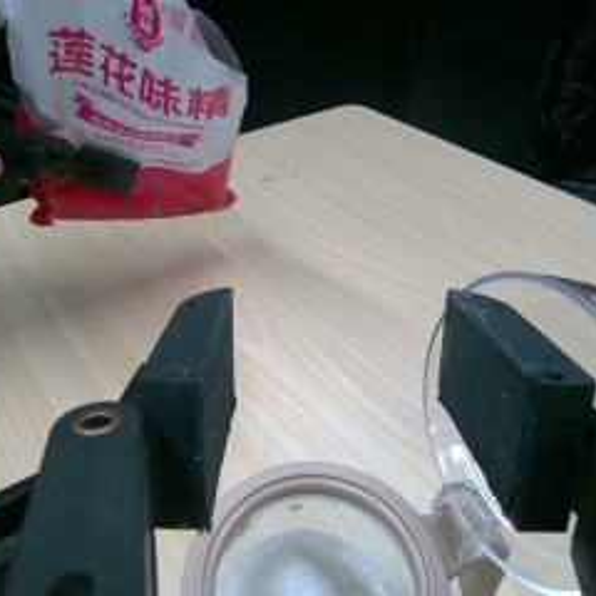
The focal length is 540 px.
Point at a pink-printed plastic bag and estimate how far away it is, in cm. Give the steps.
Pixel: (127, 70)
Opposite edges: (24, 113), (245, 99)
Apparent span = √((245 - 24)² + (113 - 99)²) = 221 px
Physical span ≈ 13.2 cm
Depth = focal length × physical span / apparent span = 540 × 13.2 / 221 = 32.3 cm
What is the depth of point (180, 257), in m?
0.446
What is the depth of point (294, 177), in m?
0.553
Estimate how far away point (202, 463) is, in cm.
7.4
